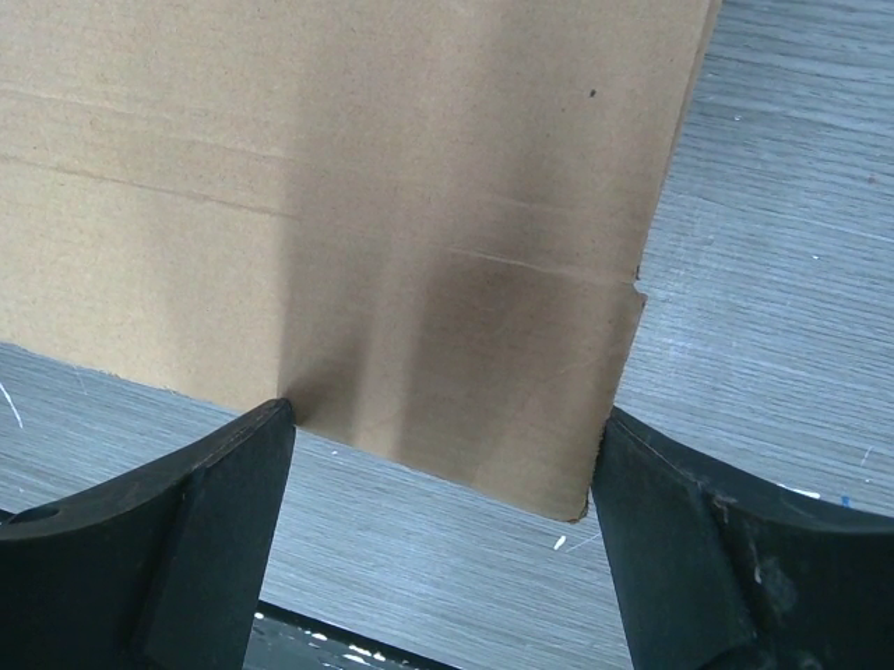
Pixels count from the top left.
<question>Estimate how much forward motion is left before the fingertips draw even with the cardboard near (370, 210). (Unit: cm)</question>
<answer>~2.1 centimeters.</answer>
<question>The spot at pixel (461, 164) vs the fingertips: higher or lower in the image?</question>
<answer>Higher.</answer>
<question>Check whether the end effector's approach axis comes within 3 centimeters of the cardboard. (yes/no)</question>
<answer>No.</answer>
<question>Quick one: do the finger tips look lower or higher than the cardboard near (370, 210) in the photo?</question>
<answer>Lower.</answer>
